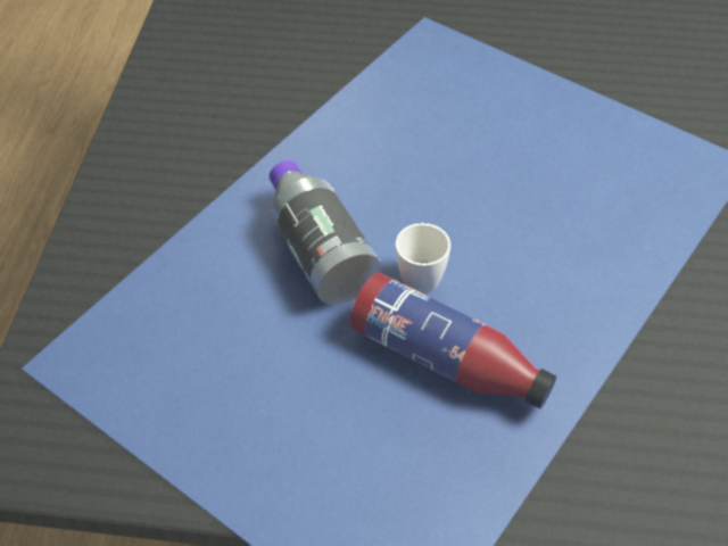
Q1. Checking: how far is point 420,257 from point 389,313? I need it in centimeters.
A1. 10.3 cm

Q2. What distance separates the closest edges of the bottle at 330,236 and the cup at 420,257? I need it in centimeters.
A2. 1.5 cm

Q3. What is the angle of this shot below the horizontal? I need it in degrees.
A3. 52 degrees

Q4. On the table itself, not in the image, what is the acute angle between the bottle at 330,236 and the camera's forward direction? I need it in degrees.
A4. 26 degrees

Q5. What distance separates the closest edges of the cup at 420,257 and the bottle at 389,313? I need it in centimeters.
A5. 1.5 cm

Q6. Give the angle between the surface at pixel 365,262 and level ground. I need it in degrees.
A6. 90 degrees

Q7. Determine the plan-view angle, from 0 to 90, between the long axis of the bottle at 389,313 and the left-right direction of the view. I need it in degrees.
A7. 32 degrees

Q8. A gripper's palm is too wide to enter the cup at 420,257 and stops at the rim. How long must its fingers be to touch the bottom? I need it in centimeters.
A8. 4.4 cm

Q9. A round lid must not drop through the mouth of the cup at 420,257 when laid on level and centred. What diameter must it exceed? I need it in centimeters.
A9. 4.4 cm

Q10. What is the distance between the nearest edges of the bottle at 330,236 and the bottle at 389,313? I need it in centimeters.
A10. 1.0 cm

